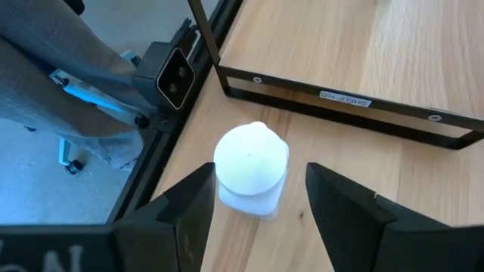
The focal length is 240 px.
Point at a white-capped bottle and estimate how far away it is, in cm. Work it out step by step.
Location: (250, 163)
Edges: (237, 210), (262, 123)
Size in the image = √((262 - 237)² + (210 - 123)²) = 91 px
Real size ≈ 5.1 cm
Depth = focal length · real size / size in the image = 240 · 5.1 / 91 = 13.5 cm
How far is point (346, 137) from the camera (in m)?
0.210
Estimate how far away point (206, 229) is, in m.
0.087
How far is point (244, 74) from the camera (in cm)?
20.0
